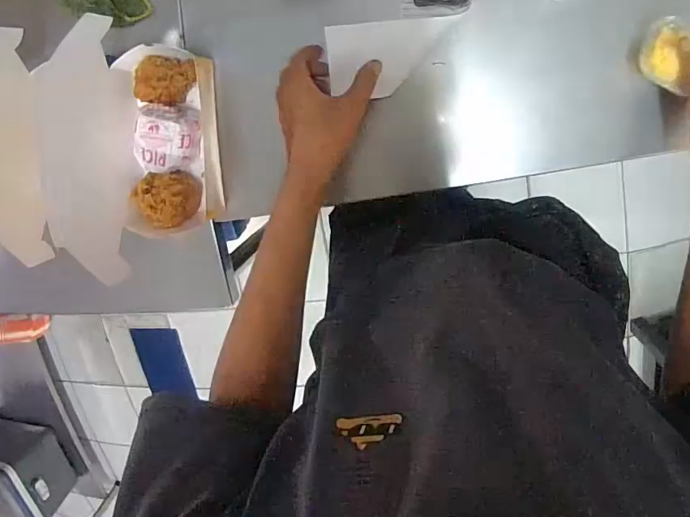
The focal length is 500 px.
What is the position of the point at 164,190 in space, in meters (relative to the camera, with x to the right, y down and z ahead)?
(-0.198, -0.067, 0.518)

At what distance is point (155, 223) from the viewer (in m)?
0.530

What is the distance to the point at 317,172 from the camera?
0.423m

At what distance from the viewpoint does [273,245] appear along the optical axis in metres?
0.418

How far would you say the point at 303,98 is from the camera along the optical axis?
17.24 inches

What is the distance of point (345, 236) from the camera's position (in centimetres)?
64.8

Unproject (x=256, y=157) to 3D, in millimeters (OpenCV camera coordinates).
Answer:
(-103, -113, 558)

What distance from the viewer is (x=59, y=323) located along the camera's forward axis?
1.665m

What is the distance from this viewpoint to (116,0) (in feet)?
1.651

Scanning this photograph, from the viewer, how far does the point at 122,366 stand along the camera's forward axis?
66.20 inches

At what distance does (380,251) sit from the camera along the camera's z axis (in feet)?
1.706
